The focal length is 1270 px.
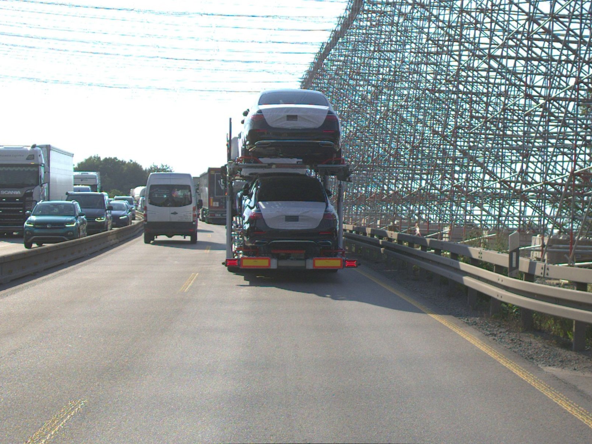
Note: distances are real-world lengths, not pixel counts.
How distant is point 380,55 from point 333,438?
67360 mm

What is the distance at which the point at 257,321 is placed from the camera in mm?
16376

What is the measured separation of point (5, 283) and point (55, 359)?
10370 millimetres

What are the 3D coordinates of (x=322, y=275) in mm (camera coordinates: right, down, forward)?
(555, 1131, 27063)

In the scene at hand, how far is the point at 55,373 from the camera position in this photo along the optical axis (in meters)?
11.2

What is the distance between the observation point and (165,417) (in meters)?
9.10

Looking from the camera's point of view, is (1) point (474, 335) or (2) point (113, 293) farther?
(2) point (113, 293)

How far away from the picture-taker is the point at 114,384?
10778 millimetres

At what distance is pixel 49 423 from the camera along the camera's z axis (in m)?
8.85

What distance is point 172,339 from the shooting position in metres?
14.1

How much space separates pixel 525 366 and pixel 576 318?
1216mm

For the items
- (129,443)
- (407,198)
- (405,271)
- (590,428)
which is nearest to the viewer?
(129,443)

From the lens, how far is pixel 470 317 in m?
17.8

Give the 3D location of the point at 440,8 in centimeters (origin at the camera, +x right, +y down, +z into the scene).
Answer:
(613, -902, 5384)

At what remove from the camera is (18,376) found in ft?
36.4

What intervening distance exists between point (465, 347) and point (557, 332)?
2.19 m

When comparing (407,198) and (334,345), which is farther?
(407,198)

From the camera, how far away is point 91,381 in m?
10.8

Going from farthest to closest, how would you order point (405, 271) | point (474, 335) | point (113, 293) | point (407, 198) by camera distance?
point (407, 198), point (405, 271), point (113, 293), point (474, 335)

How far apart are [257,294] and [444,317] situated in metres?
4.51

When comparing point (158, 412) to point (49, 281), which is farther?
point (49, 281)

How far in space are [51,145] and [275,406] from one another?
4599cm

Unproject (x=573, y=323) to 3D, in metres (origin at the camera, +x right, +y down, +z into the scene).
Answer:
(3.25, 1.19, 14.85)
